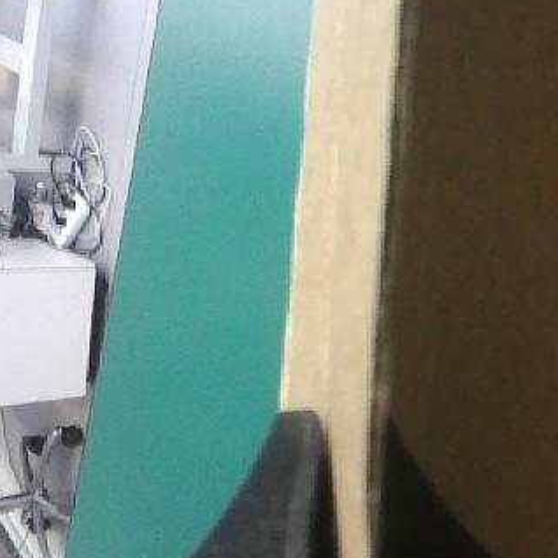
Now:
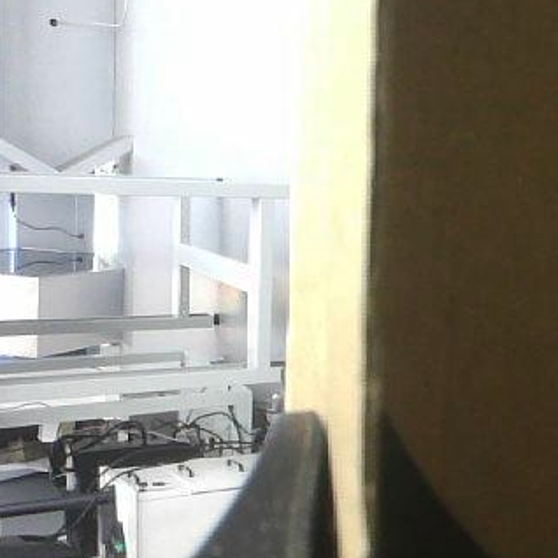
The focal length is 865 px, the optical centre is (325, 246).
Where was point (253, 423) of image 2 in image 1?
[14, 210]
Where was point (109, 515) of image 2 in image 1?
out of view
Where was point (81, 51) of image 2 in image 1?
out of view
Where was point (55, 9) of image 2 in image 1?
out of view
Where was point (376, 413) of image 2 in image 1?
moved
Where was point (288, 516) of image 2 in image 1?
on the gripper
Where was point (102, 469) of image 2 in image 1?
out of view
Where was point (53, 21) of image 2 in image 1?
out of view
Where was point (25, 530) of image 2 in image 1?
out of view
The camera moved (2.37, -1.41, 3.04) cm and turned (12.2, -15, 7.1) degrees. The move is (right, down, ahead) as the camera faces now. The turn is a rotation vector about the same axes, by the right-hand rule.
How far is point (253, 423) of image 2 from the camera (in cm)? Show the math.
Same point in image 1: (14, 210)
Lens distortion: small
Corrected for the turn = (14, 210) rotated by (-12.2, 15, -7.1) degrees = (259, 417)
Disparity in x = 259 - 253 = 6 px, too small to triangulate
Depth by eye: about 319.8 cm
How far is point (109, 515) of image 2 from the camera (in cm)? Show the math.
Same point in image 1: out of view, so can't triangulate
Depth by eye: about 266.2 cm
